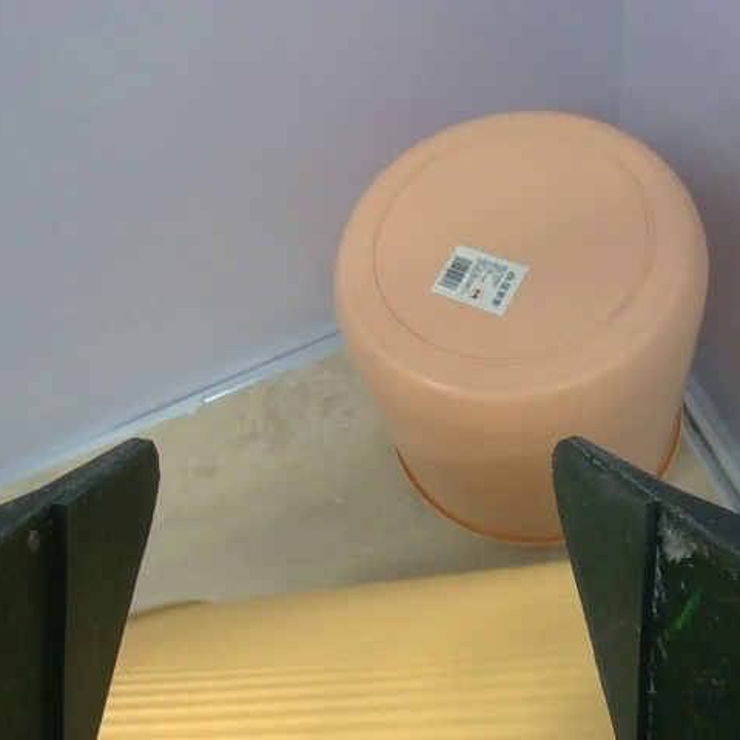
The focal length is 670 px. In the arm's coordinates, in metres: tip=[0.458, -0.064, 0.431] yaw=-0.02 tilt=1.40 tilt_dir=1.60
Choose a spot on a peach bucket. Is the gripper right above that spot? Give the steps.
Peach bucket: at (521, 309)
Where the gripper would land: (462, 589)
Offset right in the image ~ 0.041 m
Offset up in the image ~ 0.136 m
Image right, in the arm's axes = (cos(yaw), sin(yaw)) = (cos(-0.02), sin(-0.02)) = (1.000, -0.020)
Image up, in the arm's axes = (-sin(yaw), cos(yaw)) = (0.020, 1.000)
Move = offset right * image right + offset up * image up = 0.041 * (1.000, -0.020) + 0.136 * (0.020, 1.000) = (0.044, 0.135) m
New position = tip + move = (0.458, -0.064) + (0.044, 0.135) = (0.502, 0.071) m
Length of the move = sqrt(0.044**2 + 0.135**2) = 0.142 m
Lined up (within 0.02 m)? 0.142 >= 0.02, so no
